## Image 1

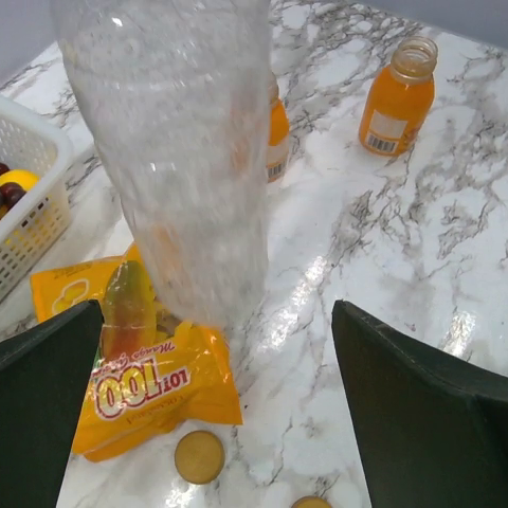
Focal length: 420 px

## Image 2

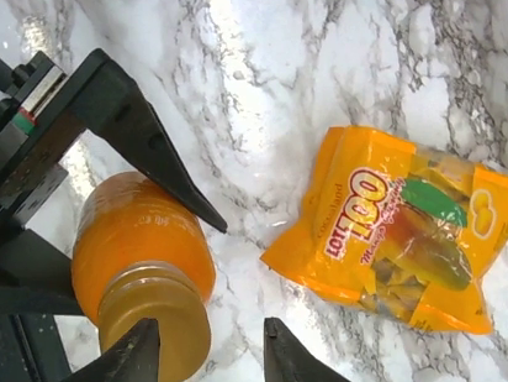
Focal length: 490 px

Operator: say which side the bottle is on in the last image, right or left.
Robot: left
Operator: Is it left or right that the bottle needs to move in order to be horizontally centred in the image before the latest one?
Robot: left
